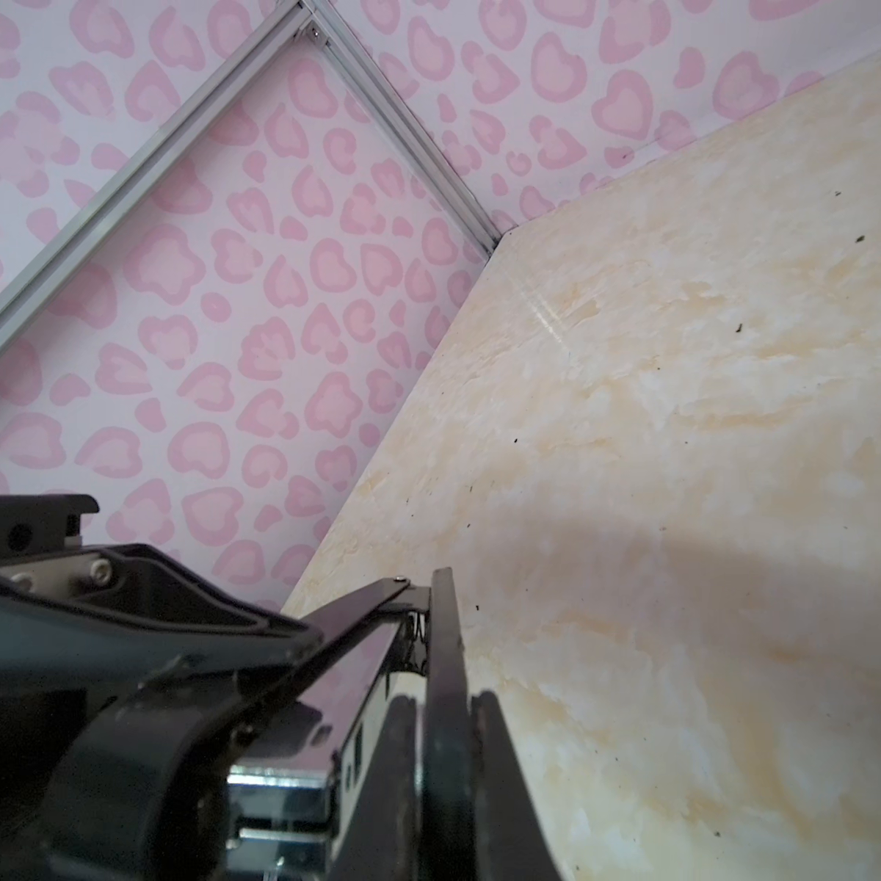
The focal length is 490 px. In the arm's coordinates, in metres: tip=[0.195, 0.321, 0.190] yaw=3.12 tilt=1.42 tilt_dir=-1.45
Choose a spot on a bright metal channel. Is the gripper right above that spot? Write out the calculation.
Bright metal channel: pixel (280, 766)
Spot straight below the gripper: below the image
Offset right in the image ≈ -0.013 m
Offset up in the image ≈ -0.009 m, after correcting for the viewing angle (in raw pixels, the point is above the landing spot)
Image right, in the arm's axes = (cos(yaw), sin(yaw)) = (cos(3.12), sin(3.12)) = (-1.000, 0.022)
Image up, in the arm's axes = (-sin(yaw), cos(yaw)) = (-0.022, -1.000)
Move = offset right × image right + offset up × image up = -0.013 × (-1.000, 0.022) + (-0.009) × (-0.022, -1.000) = (0.013, 0.009) m
Target = tip + move = (0.195, 0.321) + (0.013, 0.009) = (0.208, 0.330) m
Distance to move = √(0.013² + 0.009²) = 0.016 m
Lined up (within 0.02 m)? 0.016 < 0.02, so yes
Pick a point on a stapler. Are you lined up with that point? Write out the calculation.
Stapler: pixel (440, 648)
Spot straight below the gripper: below the image
Offset right in the image ≈ 0.004 m
Offset up in the image ≈ 0.013 m
Image right, in the arm's axes = (cos(yaw), sin(yaw)) = (cos(3.12), sin(3.12)) = (-1.000, 0.022)
Image up, in the arm's axes = (-sin(yaw), cos(yaw)) = (-0.022, -1.000)
Move = offset right × image right + offset up × image up = 0.004 × (-1.000, 0.022) + 0.013 × (-0.022, -1.000) = (-0.004, -0.013) m
Target = tip + move = (0.195, 0.321) + (-0.004, -0.013) = (0.191, 0.308) m
Distance to move = √((-0.004)² + (-0.013)²) = 0.014 m
Lined up (within 0.02 m)? 0.014 < 0.02, so yes
